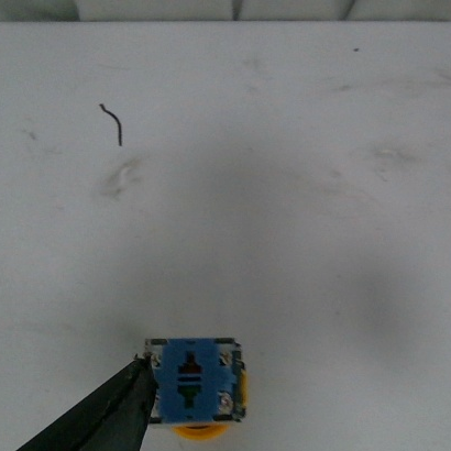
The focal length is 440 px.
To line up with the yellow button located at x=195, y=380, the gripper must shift left.
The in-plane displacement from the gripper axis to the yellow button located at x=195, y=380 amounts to 4.1 cm to the left and 4.0 cm down.
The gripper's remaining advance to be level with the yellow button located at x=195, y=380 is 3.5 cm.
